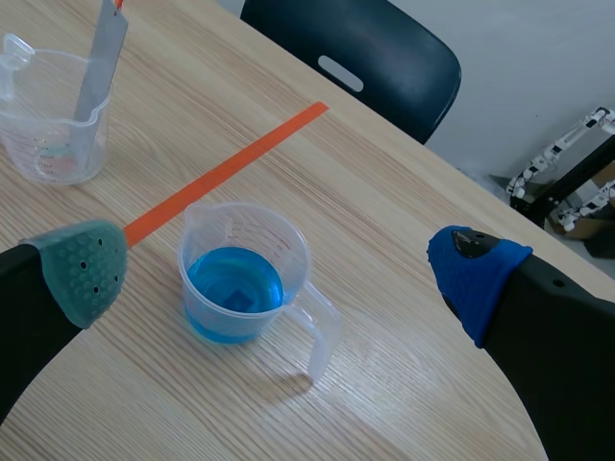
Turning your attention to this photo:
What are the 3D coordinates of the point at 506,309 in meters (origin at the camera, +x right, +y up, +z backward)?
(0.045, -0.019, -0.087)

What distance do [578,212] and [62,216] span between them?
188.9 cm

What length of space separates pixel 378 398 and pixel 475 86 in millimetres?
1303

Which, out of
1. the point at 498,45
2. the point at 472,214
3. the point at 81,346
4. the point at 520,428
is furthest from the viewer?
the point at 498,45

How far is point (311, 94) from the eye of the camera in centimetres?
55.1

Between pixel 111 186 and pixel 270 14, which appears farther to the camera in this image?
pixel 270 14

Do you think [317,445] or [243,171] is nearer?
[317,445]

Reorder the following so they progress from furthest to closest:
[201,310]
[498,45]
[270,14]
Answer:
[498,45] → [270,14] → [201,310]

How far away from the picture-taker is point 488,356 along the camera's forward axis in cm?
38.3

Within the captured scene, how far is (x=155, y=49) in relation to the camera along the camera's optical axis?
49.6cm

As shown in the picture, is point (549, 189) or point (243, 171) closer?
point (243, 171)

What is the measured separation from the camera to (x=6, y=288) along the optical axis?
7.3 cm

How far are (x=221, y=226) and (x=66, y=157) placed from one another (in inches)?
5.64

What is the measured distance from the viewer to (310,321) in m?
0.253

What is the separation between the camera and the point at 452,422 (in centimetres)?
33.1

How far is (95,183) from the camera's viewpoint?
1.155 feet

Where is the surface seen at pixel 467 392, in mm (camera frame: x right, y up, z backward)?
(146, -155, -352)

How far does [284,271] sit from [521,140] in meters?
1.546

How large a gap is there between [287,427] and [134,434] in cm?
10.8

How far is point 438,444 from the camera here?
0.315 meters

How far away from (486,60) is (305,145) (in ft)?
3.494

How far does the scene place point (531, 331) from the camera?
3.13 inches

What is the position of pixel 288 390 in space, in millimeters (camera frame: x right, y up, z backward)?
(-20, -131, -302)
